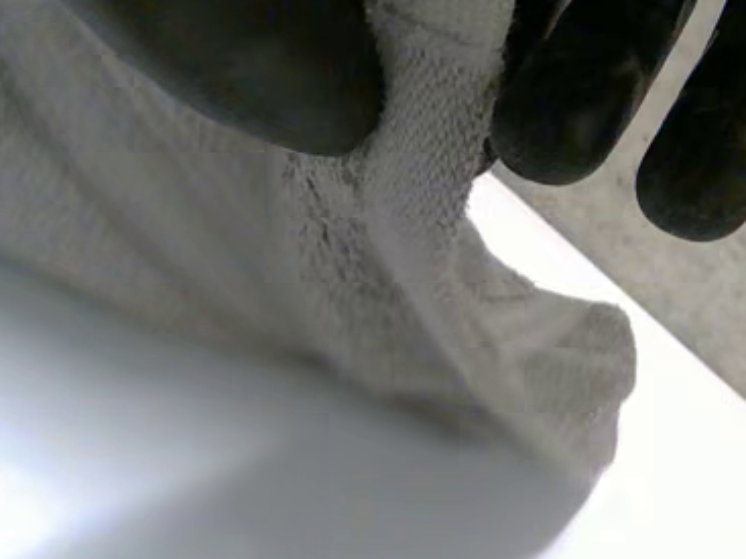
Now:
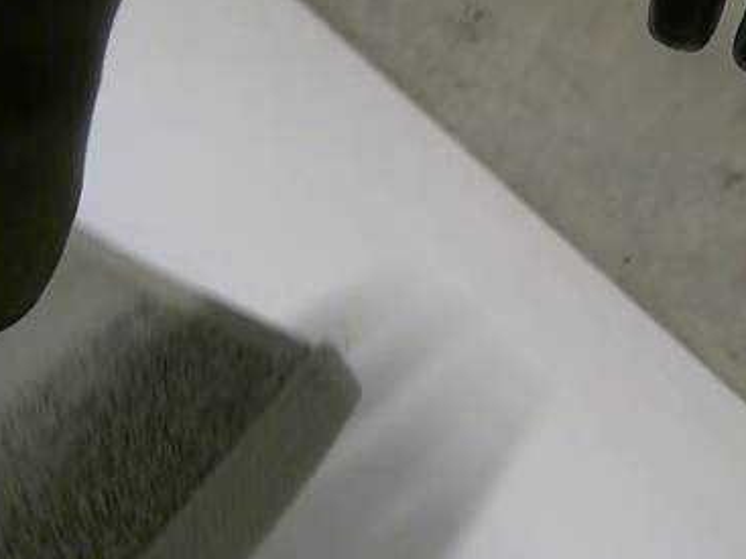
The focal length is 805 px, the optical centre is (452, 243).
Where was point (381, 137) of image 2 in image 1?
[561, 288]
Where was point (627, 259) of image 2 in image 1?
out of view
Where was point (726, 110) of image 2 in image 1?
out of view
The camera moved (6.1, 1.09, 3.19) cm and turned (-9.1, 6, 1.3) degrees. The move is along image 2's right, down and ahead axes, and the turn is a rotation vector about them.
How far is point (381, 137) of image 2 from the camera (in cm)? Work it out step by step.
Same point in image 1: (561, 288)
Lens distortion: small
Without the rotation = (561, 288) rotated by (9.1, -6, -1.3) degrees = (476, 158)
Parallax in x = 476 − 381 = 95 px
Pixels from centre = 476 − 452 = 24 px
Depth = (focal length × move right − pixels from centre × move ahead) ÷ parallax = (805 × 6.1 − 24 × 3.19) ÷ 95 = (4910.5 − 76.56) ÷ 95 = 4833.94 ÷ 95 = 50.9 cm
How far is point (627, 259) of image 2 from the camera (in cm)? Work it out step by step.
Same point in image 1: out of view, so can't triangulate
Depth ≈ 55.3 cm
